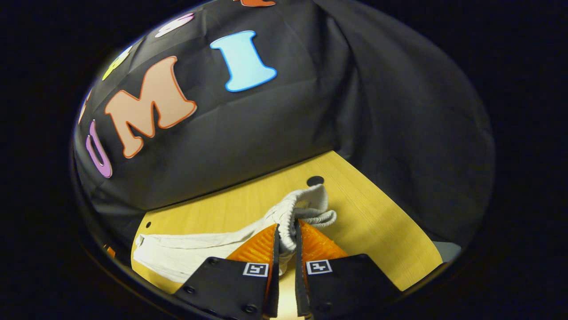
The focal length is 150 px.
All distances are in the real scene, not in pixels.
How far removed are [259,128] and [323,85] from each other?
0.280 meters

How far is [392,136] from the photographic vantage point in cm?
49.5

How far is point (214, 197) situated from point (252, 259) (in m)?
0.515

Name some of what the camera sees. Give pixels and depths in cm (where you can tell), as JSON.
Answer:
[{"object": "trouser legs", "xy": [177, 253]}, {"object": "table", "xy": [381, 231], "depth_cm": 22.1}, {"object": "elastic waistband", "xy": [285, 223], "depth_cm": 12.5}]

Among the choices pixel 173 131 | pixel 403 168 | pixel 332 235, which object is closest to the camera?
pixel 332 235

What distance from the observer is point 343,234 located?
0.255 m

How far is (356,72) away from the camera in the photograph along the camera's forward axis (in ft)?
1.405

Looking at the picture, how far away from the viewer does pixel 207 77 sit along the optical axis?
0.295 metres

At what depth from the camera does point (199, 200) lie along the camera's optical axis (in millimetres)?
515

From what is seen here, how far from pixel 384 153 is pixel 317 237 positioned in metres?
0.664

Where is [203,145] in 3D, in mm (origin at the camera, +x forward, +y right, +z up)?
(399, -262, 65)

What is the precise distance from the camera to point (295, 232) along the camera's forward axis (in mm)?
116

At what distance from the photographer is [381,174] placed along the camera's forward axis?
23.73 inches

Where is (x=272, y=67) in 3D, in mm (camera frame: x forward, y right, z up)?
(338, -37, 331)

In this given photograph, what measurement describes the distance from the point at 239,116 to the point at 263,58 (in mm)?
223

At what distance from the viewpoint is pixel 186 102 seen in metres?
0.310

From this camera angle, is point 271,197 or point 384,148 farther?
point 384,148

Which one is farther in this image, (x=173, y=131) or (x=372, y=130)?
(x=372, y=130)
